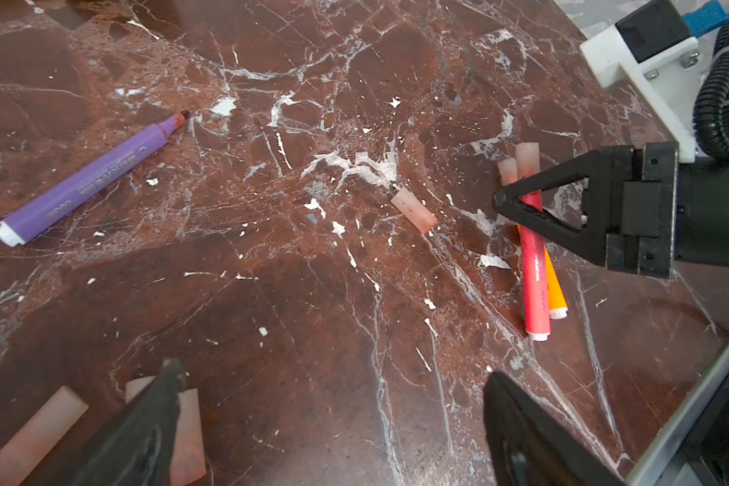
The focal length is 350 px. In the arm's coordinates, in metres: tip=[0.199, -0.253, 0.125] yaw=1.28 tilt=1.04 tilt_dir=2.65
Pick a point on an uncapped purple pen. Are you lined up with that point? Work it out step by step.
Uncapped purple pen: at (92, 178)
Going straight down, the gripper lands at: (259, 410)
Error right in the image ≈ -0.110 m
Error up in the image ≈ 0.110 m
Image right, in the arm's axes = (cos(yaw), sin(yaw)) = (cos(1.28), sin(1.28)) = (0.287, 0.958)
Image up, in the arm's axes = (-sin(yaw), cos(yaw)) = (-0.958, 0.287)
Move = error right * image right + error up * image up = -0.110 * (0.287, 0.958) + 0.110 * (-0.958, 0.287) = (-0.137, -0.074) m
Target = tip + move = (0.199, -0.253) + (-0.137, -0.074) = (0.062, -0.327) m
Length of the move = sqrt((-0.137)^2 + (-0.074)^2) = 0.156 m
Lined up (within 0.02 m)? 0.156 >= 0.02, so no
